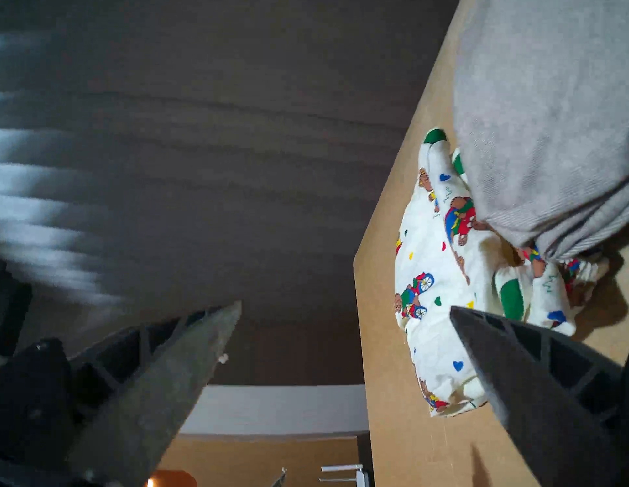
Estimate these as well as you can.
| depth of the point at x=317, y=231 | 1.48 m |
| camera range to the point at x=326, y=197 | 1.31 m |
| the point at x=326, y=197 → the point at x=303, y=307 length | 1.04 m |
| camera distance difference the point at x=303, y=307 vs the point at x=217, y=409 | 0.75 m |
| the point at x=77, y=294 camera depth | 2.11 m |
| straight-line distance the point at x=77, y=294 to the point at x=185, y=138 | 1.72 m |
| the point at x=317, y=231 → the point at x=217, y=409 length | 0.91 m |
